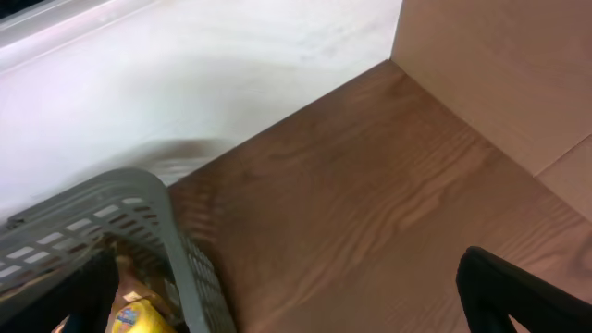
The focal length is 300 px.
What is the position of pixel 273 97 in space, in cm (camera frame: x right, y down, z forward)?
(-4.3, -14.5, 64.3)

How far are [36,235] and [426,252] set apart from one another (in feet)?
1.882

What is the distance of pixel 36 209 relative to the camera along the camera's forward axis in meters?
0.350

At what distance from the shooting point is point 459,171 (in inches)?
23.40

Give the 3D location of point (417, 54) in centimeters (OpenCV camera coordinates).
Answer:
(27.6, -24.7, 66.3)

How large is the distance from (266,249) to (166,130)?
291 millimetres

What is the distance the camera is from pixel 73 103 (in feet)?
1.411

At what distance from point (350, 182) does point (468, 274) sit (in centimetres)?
52.7

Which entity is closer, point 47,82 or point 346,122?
point 47,82

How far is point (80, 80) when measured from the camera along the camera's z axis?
0.412 meters

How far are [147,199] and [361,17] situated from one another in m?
0.524

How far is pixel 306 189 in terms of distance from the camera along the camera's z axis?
61.9 cm

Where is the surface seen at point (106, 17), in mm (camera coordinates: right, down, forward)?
(-236, -188, 376)

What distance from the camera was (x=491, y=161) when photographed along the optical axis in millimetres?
595

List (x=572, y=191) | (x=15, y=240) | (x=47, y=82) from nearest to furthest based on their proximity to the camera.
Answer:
(x=15, y=240) → (x=47, y=82) → (x=572, y=191)

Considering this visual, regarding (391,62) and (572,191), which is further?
(391,62)

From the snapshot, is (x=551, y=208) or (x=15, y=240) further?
(x=551, y=208)

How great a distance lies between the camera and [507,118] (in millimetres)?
552

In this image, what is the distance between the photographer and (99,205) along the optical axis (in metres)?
0.366

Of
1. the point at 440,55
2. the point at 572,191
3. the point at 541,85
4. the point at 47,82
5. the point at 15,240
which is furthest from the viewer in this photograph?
the point at 440,55

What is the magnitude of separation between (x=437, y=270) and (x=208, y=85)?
20.18 inches

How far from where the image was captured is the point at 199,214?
2.051ft

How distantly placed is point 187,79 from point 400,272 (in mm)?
491
